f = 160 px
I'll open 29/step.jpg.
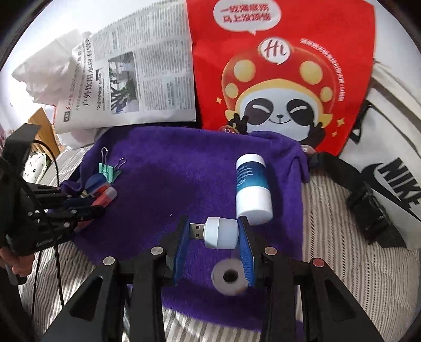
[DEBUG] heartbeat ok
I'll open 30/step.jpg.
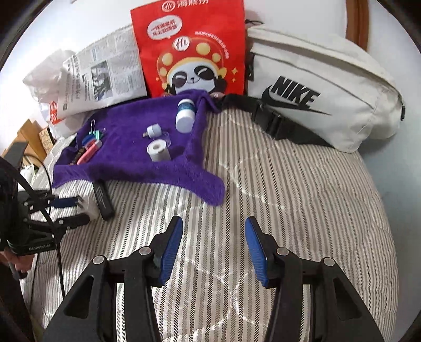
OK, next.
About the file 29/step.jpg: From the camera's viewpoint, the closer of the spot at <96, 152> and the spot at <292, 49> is the spot at <292, 49>.
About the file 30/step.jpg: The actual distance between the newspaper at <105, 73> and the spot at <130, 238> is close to 38.9 cm.
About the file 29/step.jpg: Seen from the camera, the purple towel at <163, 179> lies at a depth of 21.5 cm.
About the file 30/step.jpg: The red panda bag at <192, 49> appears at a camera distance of 24.9 cm.
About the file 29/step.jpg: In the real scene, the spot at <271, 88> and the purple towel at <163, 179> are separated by 18.3 cm, point to point.
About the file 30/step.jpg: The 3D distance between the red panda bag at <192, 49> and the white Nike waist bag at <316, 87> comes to 24.4 cm.
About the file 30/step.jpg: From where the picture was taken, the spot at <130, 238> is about 17.5 cm away.
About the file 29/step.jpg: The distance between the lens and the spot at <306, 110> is 16.8 cm.
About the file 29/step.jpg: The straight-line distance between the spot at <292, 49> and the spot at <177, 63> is 14.5 cm.
